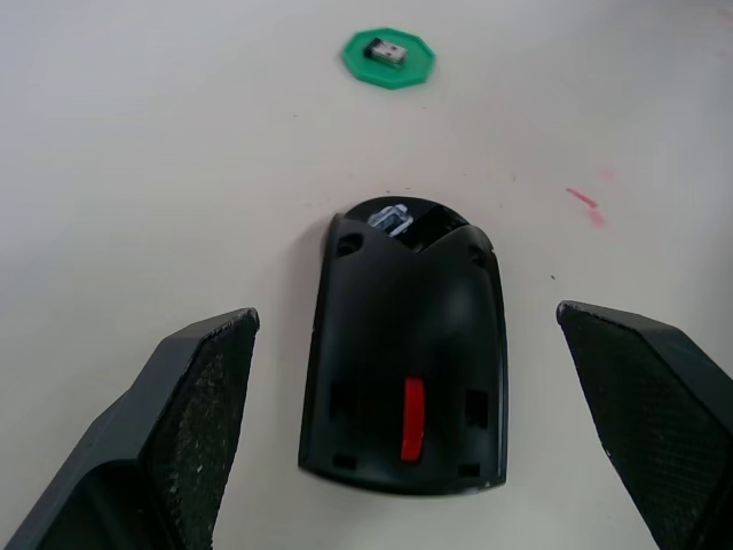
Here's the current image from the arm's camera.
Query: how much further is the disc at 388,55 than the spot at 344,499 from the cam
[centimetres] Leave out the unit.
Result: 10.5
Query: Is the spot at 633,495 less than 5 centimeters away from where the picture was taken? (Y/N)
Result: N
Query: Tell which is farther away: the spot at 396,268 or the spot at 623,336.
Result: spot at 396,268
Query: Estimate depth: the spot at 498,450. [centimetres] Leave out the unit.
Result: 12.2
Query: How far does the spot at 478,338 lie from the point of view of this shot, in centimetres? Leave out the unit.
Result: 13.5
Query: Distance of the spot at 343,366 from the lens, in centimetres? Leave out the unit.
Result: 12.8
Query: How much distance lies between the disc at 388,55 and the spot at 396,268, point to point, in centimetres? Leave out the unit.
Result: 13.6
